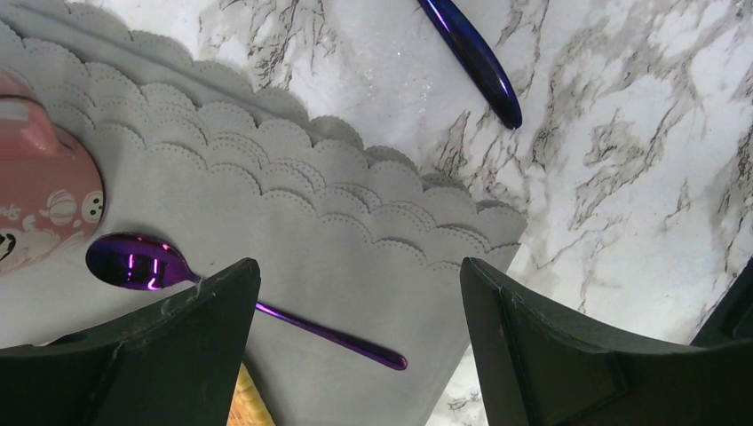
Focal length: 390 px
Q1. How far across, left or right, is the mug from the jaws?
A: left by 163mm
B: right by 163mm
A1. A

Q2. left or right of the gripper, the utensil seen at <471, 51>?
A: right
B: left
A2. A

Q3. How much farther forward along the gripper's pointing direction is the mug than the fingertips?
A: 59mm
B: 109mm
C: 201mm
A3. A

